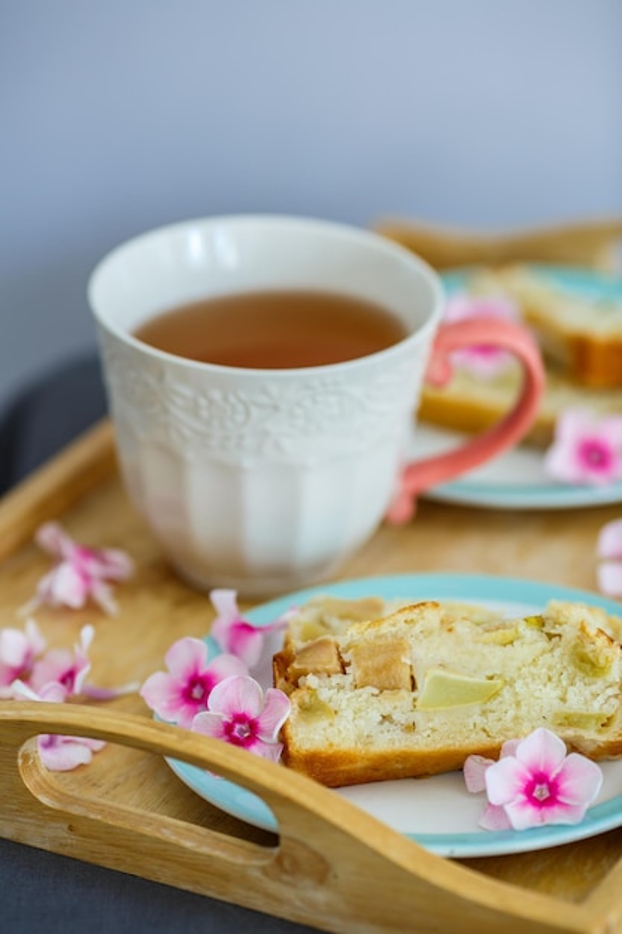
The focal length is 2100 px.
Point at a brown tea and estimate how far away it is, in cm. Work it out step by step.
Pixel: (275, 330)
Edges: (134, 336), (403, 327)
Size in pixels = sqrt((403 - 134)^2 + (336 - 327)^2) = 269 px
Physical size ≈ 7.2 cm
Depth = focal length * physical size / size in pixels = 2100 * 7.2 / 269 = 56.2 cm
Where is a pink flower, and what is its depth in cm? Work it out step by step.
Pixel: (534, 784)
Edges: (467, 787), (601, 779)
Size in pixels = sqrt((601 - 467)^2 + (787 - 779)^2) = 134 px
Physical size ≈ 2.9 cm
Depth = focal length * physical size / size in pixels = 2100 * 2.9 / 134 = 45.4 cm
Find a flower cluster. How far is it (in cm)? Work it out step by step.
Pixel: (221, 684)
Edges: (211, 594), (273, 761)
Size in pixels = sqrt((273 - 211)^2 + (761 - 594)^2) = 178 px
Physical size ≈ 4.2 cm
Depth = focal length * physical size / size in pixels = 2100 * 4.2 / 178 = 49.6 cm
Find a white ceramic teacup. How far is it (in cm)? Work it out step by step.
Pixel: (278, 425)
Edges: (108, 390), (533, 417)
Size in pixels = sqrt((533 - 108)^2 + (417 - 390)^2) = 426 px
Physical size ≈ 10.9 cm
Depth = focal length * physical size / size in pixels = 2100 * 10.9 / 426 = 53.7 cm
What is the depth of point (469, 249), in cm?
72.9
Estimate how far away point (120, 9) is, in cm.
74.8
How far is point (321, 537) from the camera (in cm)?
54.6
